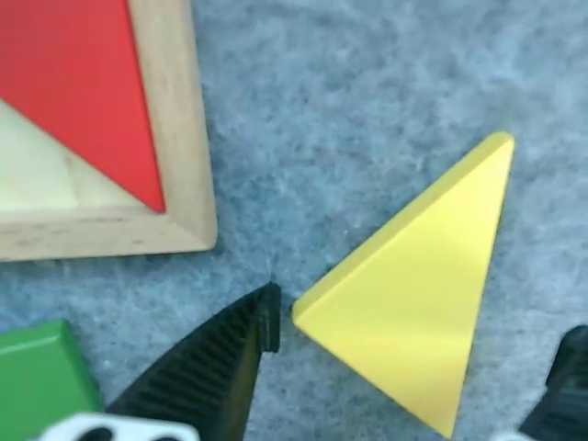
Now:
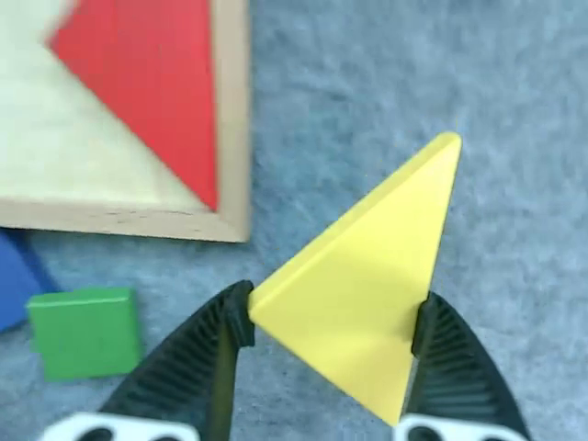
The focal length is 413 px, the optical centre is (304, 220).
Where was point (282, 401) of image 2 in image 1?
[286, 420]
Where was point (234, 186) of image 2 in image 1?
[185, 174]
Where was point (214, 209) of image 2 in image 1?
[161, 211]
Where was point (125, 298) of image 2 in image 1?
[56, 336]
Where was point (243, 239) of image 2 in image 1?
[207, 245]
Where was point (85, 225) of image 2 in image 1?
out of view
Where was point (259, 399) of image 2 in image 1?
[257, 421]
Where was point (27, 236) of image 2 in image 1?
out of view
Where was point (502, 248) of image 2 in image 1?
[558, 213]
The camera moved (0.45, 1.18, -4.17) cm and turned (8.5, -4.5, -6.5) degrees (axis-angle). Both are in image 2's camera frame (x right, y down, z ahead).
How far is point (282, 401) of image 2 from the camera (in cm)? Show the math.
Match in image 1: (286, 420)
Lens distortion: small
Corrected for the turn = (286, 420) rotated by (-8.5, 4.5, 6.5) degrees = (290, 499)
Disparity in y = 499 - 401 = 98 px
Pixels from centre = 499 - 220 = 279 px
Depth = (focal length × move down - pixels from centre × move ahead) / disparity = (413 × 1.18 - 279 × (-4.17)) / 98 = (487.34 - (-1163.43)) / 98 = 1650.77 / 98 = 16.8 cm
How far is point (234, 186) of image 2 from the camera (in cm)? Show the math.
Match in image 1: (185, 174)
Lens distortion: small
Corrected for the turn = (185, 174) rotated by (-8.5, 4.5, 6.5) degrees = (223, 225)
Disparity in y = 225 - 186 = 39 px
Pixels from centre = 225 - 220 = 5 px
Depth = (focal length × move down - pixels from centre × move ahead) / disparity = (413 × 1.18 - 5 × (-4.17)) / 39 = (487.34 - (-20.85)) / 39 = 508.19 / 39 = 13.0 cm
